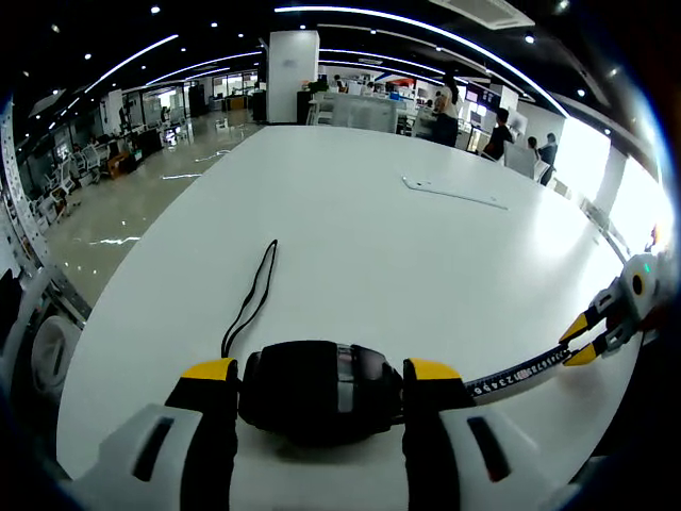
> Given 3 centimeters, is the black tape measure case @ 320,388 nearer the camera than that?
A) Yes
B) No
B) No
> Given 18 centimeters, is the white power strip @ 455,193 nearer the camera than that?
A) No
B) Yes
A) No
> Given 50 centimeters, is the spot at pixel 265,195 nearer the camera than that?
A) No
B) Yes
B) Yes
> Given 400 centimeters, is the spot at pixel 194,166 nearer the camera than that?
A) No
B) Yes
B) Yes
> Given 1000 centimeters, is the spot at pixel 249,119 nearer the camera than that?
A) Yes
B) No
A) Yes
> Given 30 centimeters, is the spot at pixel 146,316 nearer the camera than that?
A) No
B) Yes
B) Yes
